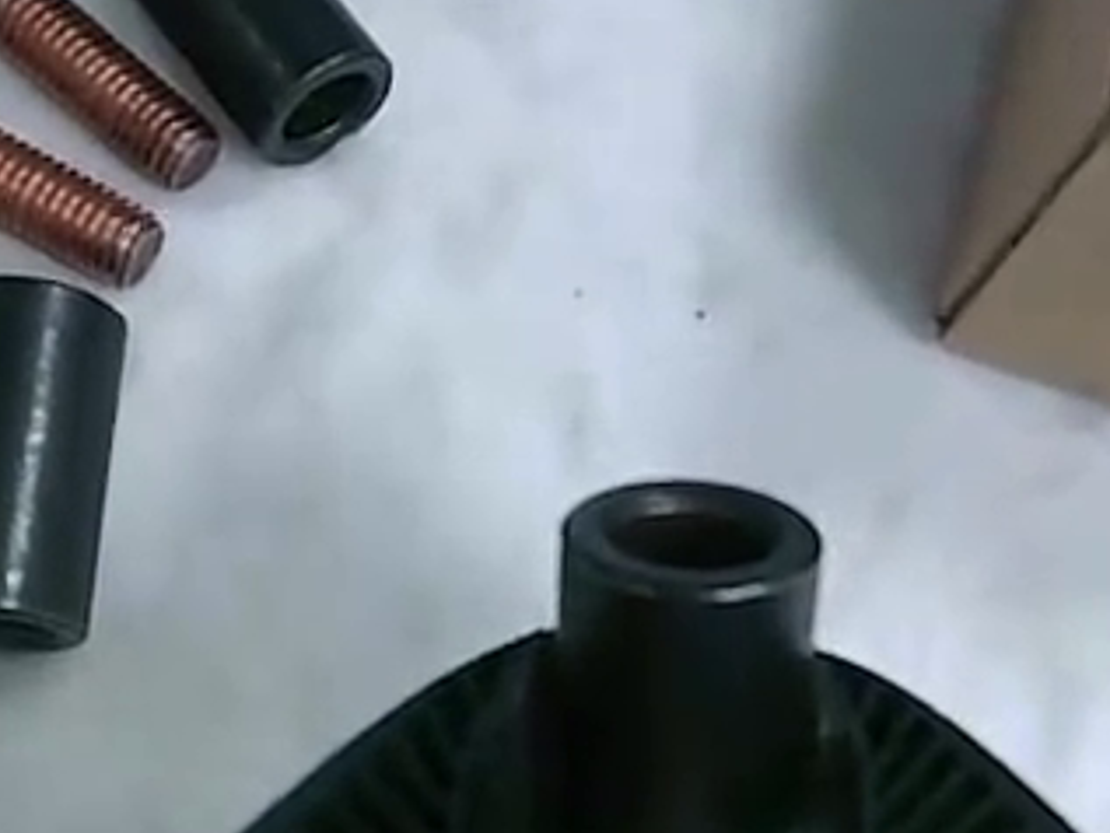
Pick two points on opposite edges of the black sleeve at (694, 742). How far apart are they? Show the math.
Physical size ~ 2.3 cm
Edge pixels: (538, 749), (835, 737)
Size in the image = sqrt((835 - 538)**2 + (749 - 737)**2) = 297 px
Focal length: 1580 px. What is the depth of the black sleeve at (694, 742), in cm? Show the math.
Depth = focal length * physical size / size in the image = 1580 * 2.3 / 297 = 12.2 cm
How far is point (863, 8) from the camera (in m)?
0.188
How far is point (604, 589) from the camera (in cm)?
11.3
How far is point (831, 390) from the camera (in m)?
0.168
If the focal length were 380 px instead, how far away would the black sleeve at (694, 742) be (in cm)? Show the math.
Depth = focal length * physical size / size in the image = 380 * 2.3 / 297 = 2.9 cm
